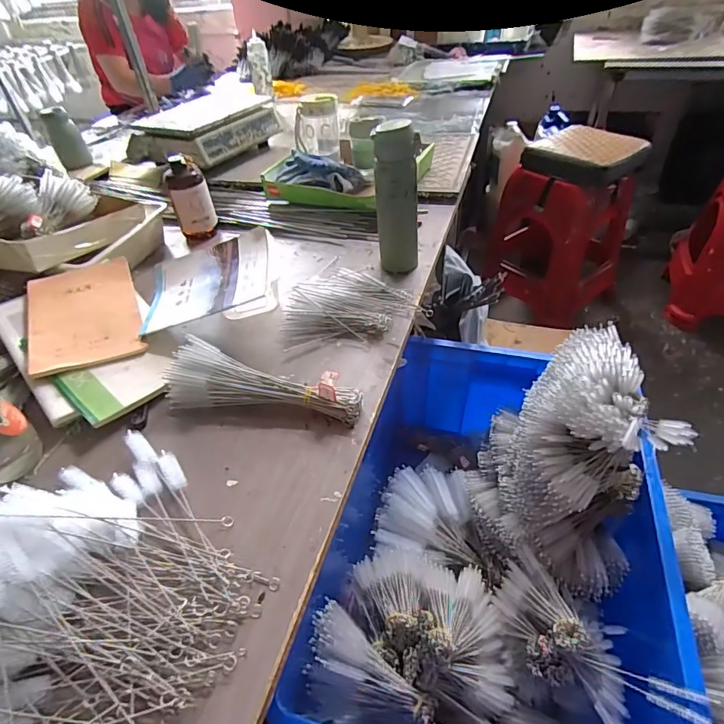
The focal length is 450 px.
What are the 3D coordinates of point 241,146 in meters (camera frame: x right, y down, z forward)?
(-0.302, -0.541, 1.133)

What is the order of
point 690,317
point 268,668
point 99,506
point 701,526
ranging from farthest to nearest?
point 690,317, point 701,526, point 99,506, point 268,668

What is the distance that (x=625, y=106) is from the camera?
2111mm

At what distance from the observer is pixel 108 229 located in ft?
2.63

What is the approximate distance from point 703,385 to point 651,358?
0.548 feet

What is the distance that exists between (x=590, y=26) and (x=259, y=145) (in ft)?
5.26

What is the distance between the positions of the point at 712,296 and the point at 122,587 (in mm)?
1838

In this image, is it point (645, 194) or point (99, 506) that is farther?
point (645, 194)

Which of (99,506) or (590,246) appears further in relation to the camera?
(590,246)

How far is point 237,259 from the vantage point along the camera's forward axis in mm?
664

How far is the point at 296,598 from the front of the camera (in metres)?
0.39

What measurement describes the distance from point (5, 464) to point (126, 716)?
1.146 ft

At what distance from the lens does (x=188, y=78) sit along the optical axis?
1756mm

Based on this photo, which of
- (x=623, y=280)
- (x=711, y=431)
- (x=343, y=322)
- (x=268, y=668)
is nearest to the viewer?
(x=268, y=668)

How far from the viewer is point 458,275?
3.850 ft

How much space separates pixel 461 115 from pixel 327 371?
1.08 meters

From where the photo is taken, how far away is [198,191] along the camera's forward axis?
84.6cm

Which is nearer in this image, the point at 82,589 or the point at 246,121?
the point at 82,589

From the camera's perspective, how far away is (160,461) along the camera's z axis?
0.49m

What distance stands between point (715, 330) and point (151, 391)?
1.81m

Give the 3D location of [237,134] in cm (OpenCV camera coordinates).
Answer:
(-30.6, -56.2, 111.3)

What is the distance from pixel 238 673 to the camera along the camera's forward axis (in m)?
0.35

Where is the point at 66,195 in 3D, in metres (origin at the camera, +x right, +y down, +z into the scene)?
(-0.544, -0.306, 0.830)
